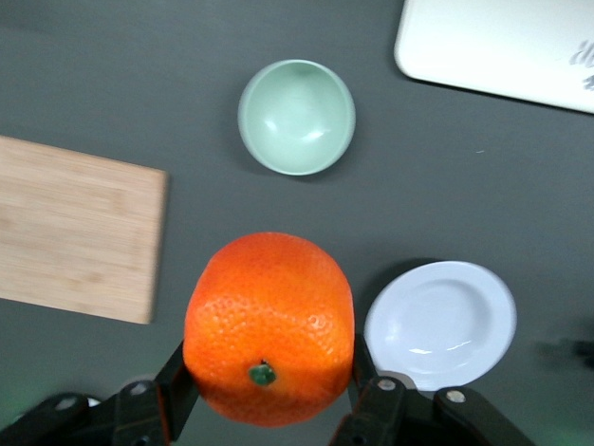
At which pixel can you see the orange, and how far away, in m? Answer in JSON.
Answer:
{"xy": [269, 328], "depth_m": 0.121}

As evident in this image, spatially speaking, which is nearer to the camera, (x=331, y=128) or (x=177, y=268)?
(x=331, y=128)

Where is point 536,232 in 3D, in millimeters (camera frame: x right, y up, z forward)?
(357, -15, 543)

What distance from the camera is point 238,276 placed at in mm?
130

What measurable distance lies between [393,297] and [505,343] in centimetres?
19.6

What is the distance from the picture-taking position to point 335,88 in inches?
17.59

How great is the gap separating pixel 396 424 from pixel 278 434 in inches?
24.89

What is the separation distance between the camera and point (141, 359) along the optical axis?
1.938 ft

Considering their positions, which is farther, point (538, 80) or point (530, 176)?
point (530, 176)

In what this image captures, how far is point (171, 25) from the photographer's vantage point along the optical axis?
468 millimetres

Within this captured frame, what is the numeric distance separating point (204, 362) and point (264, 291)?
0.03 m

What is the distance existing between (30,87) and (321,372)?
55.8cm

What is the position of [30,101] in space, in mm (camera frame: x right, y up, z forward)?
(-354, 162, 489)

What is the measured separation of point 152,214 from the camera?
1.691 feet

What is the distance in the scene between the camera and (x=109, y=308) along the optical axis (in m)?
0.55

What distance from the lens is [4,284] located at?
541 mm

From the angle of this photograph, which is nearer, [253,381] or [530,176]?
[253,381]

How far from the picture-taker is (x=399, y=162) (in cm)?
51.4
